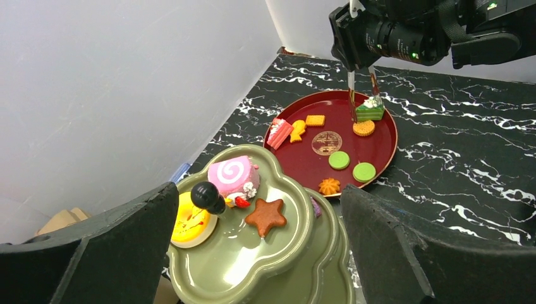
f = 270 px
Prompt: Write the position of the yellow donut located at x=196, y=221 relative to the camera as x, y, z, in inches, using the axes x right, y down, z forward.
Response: (-3.0, 3.1, 12.4)

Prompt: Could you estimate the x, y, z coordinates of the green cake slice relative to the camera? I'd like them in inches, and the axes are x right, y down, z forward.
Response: (9.6, -3.9, 24.0)

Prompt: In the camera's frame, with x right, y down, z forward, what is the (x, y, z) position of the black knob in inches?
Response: (-2.2, 1.8, 10.9)

